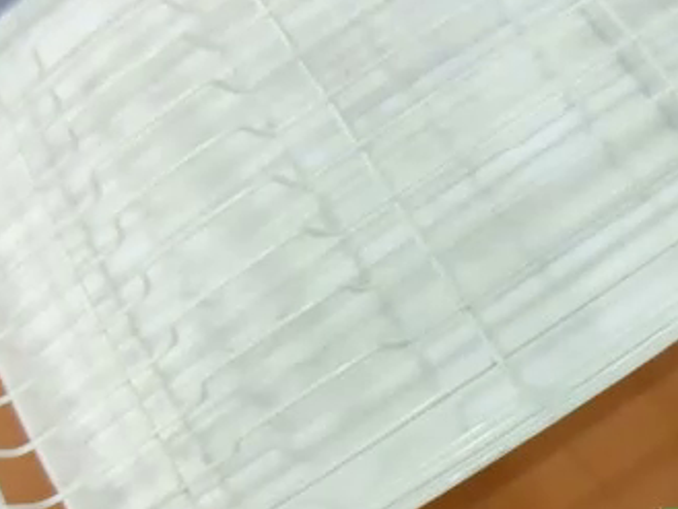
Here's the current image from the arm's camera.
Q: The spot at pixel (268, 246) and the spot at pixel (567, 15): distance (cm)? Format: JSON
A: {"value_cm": 16.8}
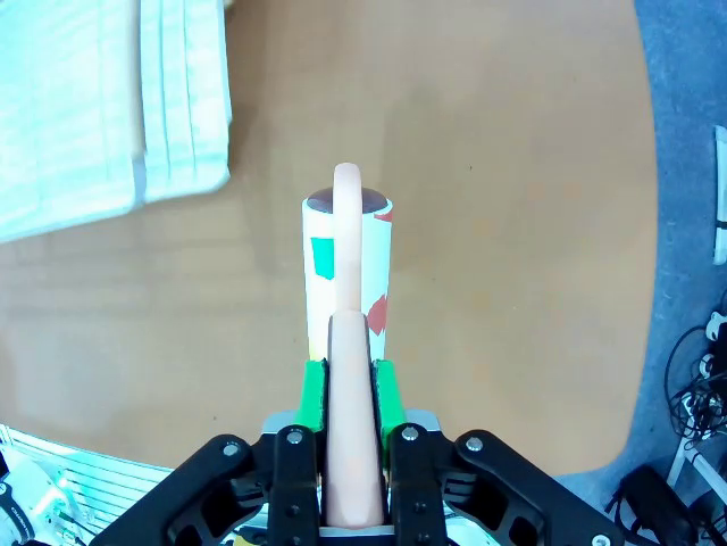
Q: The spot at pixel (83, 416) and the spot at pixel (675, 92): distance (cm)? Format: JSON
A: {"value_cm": 139.8}
